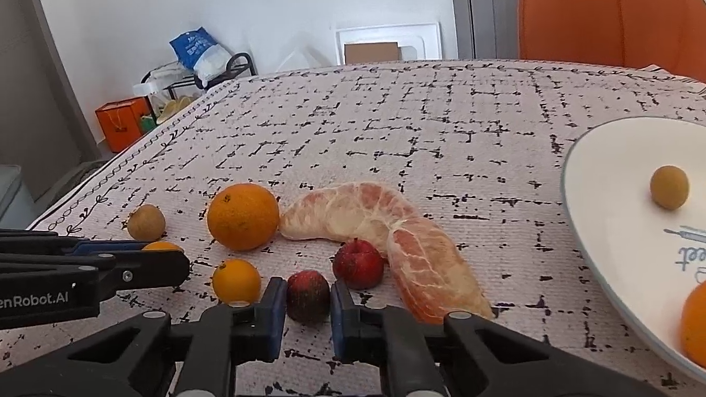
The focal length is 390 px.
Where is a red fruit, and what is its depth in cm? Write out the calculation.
Position in the image: (359, 265)
Edges: (339, 249), (380, 282)
Span in the image = √((380 - 339)² + (282 - 249)²) = 53 px
Actual span ≈ 2.6 cm
Depth = focal length · actual span / span in the image = 390 · 2.6 / 53 = 19.1 cm
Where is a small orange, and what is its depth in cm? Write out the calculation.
Position in the image: (243, 218)
Edges: (207, 217), (279, 217)
Span in the image = 279 - 207 = 72 px
Actual span ≈ 4.3 cm
Depth = focal length · actual span / span in the image = 390 · 4.3 / 72 = 23.3 cm
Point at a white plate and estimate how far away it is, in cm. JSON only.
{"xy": [607, 177], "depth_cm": 17.6}
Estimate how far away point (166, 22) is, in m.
1.915
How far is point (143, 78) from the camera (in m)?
1.995
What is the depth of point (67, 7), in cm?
201.9
